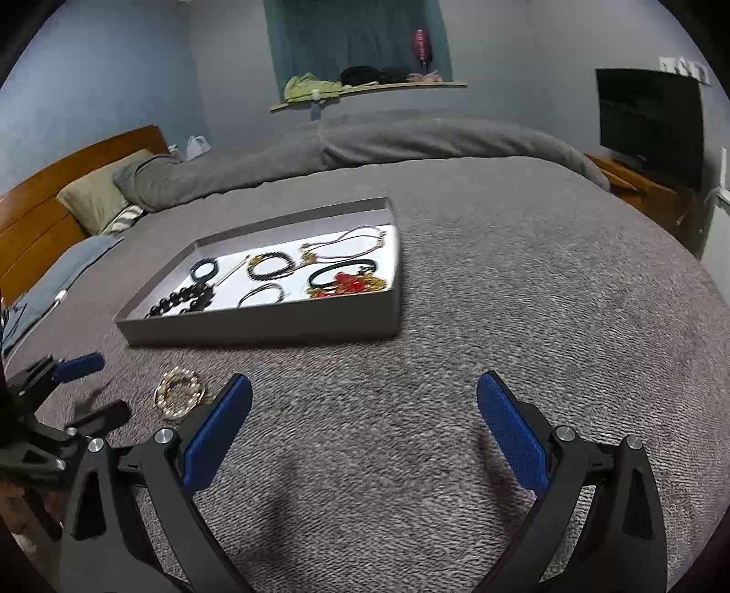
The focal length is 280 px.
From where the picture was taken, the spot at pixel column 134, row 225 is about 908 millimetres away.
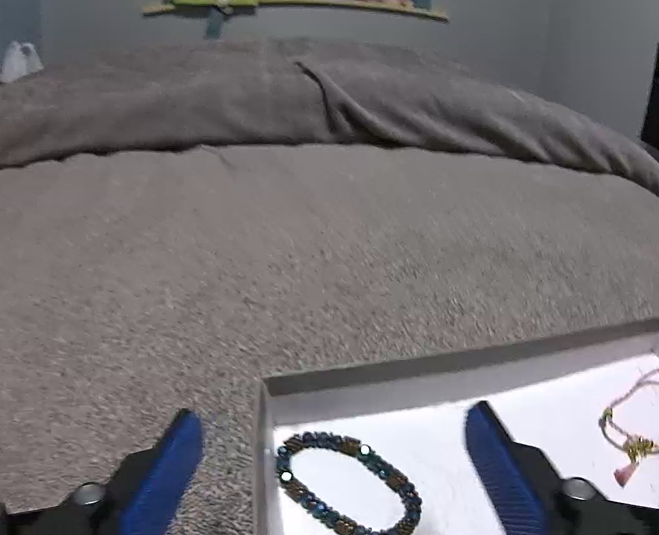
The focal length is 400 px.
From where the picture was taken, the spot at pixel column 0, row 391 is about 183 millimetres away.
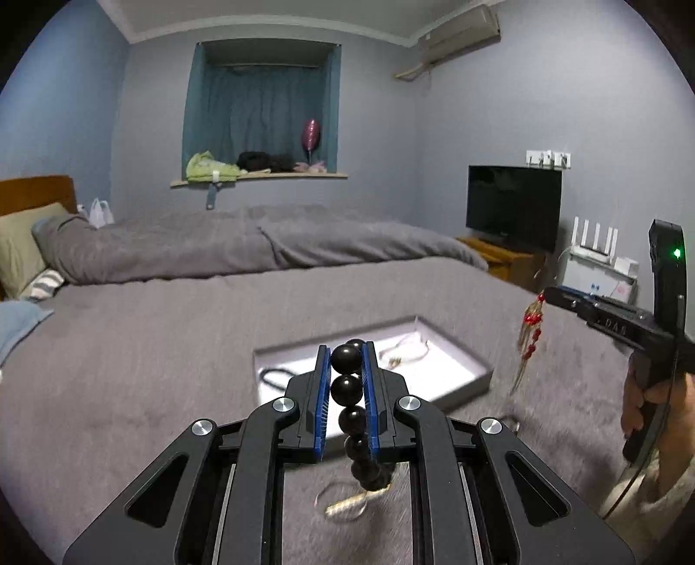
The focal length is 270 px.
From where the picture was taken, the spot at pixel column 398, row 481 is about 205 millimetres away.
